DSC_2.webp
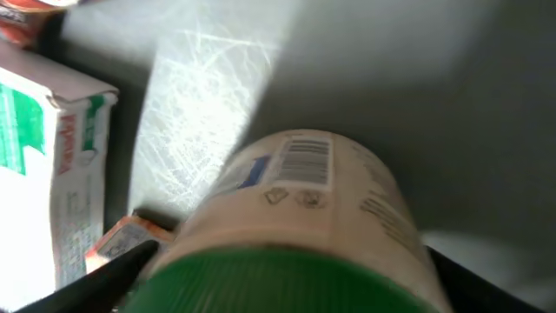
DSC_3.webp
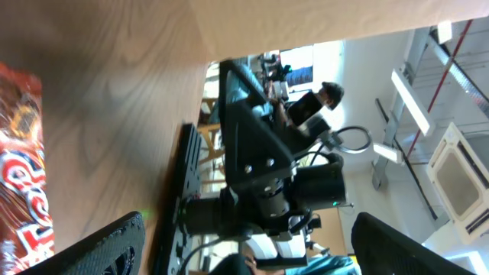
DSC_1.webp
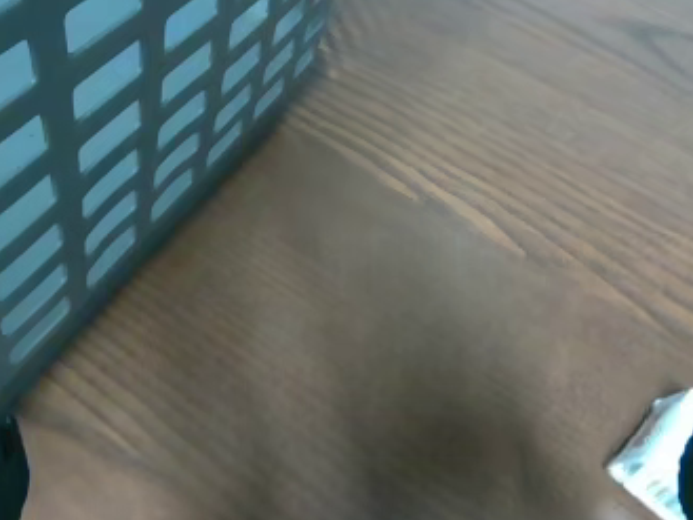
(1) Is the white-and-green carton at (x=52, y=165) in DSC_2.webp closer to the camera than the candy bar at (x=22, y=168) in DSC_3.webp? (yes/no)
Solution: Yes.
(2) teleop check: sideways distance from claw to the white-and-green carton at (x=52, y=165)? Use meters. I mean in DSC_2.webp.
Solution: Left by 0.071 meters.
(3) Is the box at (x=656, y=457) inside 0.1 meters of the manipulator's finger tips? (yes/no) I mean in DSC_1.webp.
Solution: No.
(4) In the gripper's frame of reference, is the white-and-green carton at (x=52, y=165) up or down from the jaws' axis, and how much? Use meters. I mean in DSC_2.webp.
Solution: Up by 0.031 meters.
